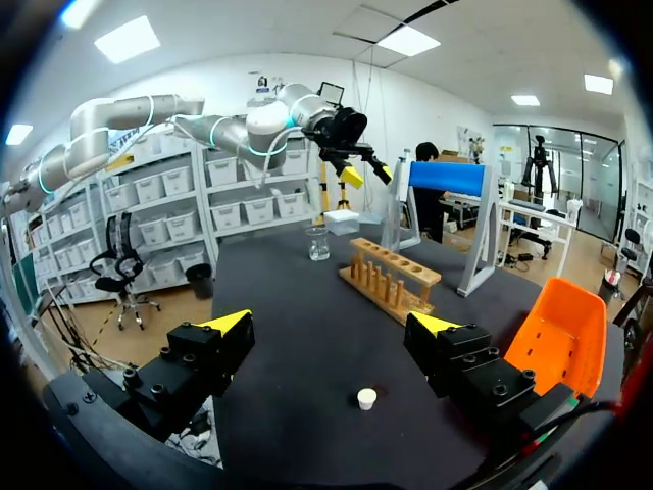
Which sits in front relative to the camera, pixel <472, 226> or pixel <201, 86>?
pixel <201, 86>
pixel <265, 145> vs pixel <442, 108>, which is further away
pixel <442, 108>
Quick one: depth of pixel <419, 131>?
3.09 metres
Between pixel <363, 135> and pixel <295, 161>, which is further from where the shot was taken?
pixel <363, 135>
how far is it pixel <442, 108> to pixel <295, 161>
3.26 metres
